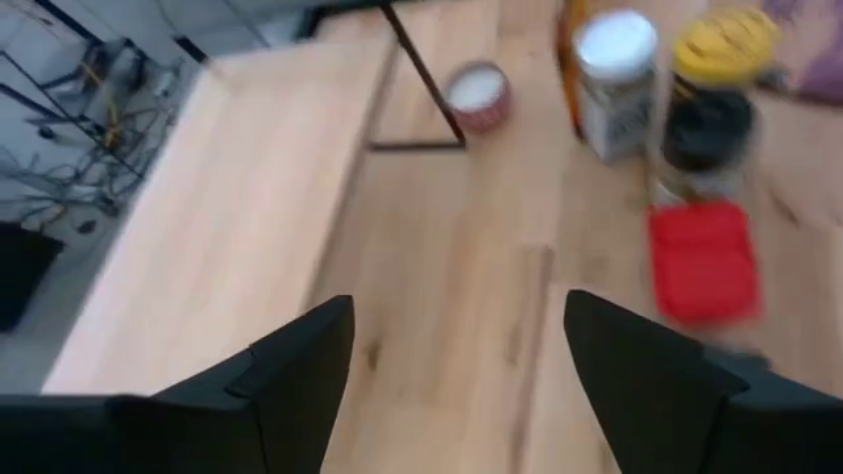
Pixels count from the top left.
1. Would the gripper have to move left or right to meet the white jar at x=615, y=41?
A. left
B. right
B.
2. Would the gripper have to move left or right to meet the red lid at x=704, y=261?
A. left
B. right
B.
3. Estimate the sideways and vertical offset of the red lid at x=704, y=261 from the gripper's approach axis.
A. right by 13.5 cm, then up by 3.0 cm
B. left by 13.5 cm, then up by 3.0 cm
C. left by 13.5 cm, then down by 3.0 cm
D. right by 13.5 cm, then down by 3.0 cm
D.
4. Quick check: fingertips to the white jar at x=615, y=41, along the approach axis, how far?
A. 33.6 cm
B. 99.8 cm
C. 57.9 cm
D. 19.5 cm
D.
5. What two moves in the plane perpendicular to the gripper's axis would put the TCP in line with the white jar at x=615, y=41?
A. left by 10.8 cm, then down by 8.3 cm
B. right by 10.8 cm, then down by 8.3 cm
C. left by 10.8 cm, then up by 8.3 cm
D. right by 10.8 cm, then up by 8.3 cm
D.
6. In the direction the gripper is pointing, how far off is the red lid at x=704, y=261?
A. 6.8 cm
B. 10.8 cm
B.
